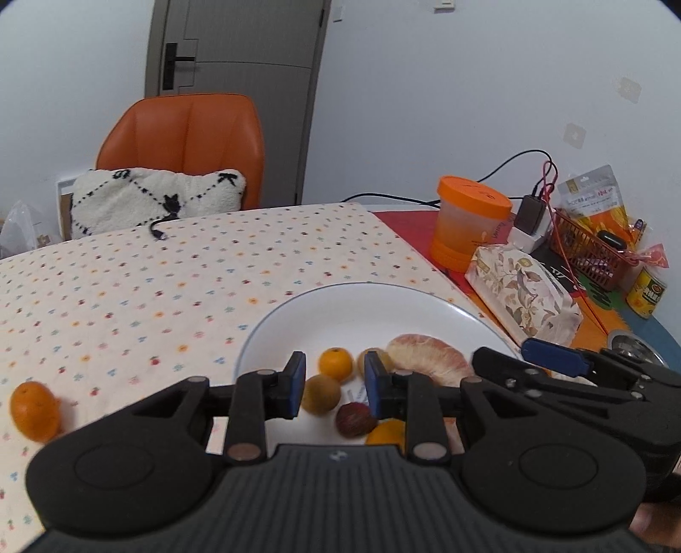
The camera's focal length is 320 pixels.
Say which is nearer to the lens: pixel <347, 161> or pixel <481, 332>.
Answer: pixel <481, 332>
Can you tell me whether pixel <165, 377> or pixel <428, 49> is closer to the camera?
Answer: pixel <165, 377>
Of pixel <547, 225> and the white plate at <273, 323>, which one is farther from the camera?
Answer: pixel <547, 225>
